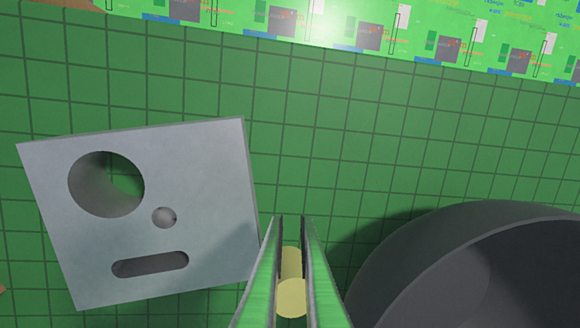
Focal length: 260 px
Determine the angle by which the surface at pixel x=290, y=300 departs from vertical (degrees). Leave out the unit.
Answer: 90
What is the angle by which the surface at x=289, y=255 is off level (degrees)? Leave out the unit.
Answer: 90
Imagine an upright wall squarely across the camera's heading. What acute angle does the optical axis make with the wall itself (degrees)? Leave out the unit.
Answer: 15
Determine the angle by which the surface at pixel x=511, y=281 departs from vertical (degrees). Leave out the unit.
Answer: 54
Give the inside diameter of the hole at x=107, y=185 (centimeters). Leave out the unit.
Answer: 4
